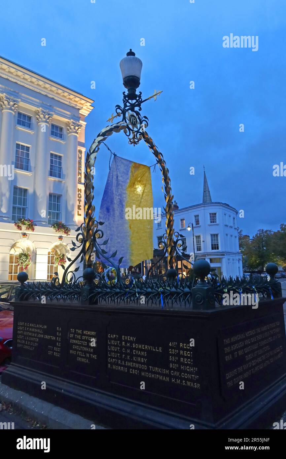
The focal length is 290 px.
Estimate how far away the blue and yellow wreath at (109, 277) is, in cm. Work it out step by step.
Edges: (110, 267), (110, 285)
Actual size: about 32.5 cm
Apparent size = 285 - 267 = 18 px
Distance from the camera = focal length * actual size / apparent size = 290 * 32.5 / 18 = 523.6 cm
